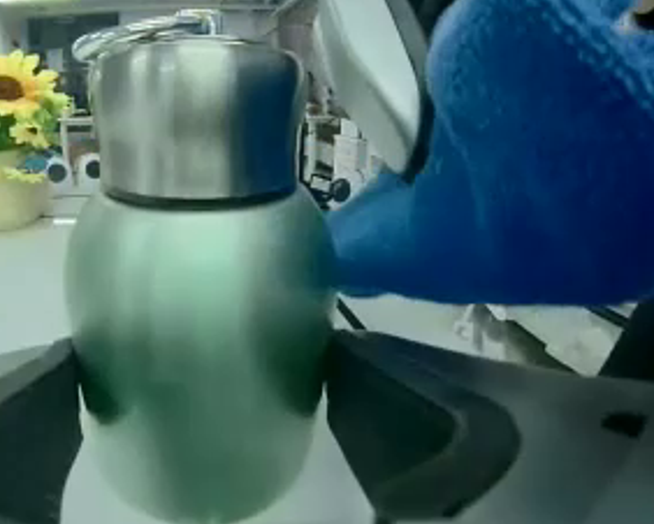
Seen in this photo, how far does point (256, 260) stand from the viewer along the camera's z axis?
6.6cm

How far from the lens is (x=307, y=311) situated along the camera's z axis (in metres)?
0.078

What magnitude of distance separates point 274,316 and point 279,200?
0.023 meters

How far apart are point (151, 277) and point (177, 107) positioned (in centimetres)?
3.1

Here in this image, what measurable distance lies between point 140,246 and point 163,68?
3.3cm

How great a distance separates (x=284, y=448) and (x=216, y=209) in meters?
0.063

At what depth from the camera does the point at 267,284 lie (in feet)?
0.223

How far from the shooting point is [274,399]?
0.259 feet

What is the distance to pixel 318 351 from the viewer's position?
8.7 cm

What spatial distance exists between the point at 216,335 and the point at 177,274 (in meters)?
0.014

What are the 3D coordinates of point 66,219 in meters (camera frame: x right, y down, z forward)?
(-0.255, -0.031, 0.283)

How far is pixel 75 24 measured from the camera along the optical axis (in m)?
3.195

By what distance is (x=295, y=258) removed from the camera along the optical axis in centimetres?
7.2

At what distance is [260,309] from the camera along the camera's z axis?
0.068 meters

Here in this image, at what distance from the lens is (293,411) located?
8.6cm

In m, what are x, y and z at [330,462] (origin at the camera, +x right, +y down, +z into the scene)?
(0.005, 0.077, 0.138)

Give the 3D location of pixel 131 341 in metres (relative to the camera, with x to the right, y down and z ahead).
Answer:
(-0.036, 0.017, 0.062)

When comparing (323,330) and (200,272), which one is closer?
(200,272)

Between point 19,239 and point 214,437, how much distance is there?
0.923 ft
